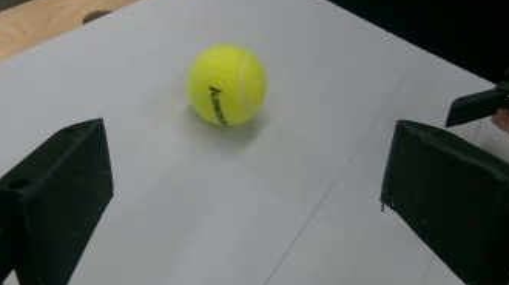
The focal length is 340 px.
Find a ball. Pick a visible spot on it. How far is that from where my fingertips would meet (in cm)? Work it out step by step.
Where the fingertips would meet: at (241, 151), depth: about 10.8 cm
Ball: at (227, 83), depth: about 25.3 cm
Forward = object depth - fingertip depth = 25.3 - 10.8 = 14.5 cm
Right of the fingertips: about -0.4 cm
Down from the fingertips: about -5.8 cm
Distance = sqrt(forward^2 + right^2 + down^2) = sqrt(14.5^2 + (-0.4)^2 + (-5.8)^2) = 15.6 cm
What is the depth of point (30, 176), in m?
0.069
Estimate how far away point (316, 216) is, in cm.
26.3
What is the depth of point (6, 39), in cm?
35.3
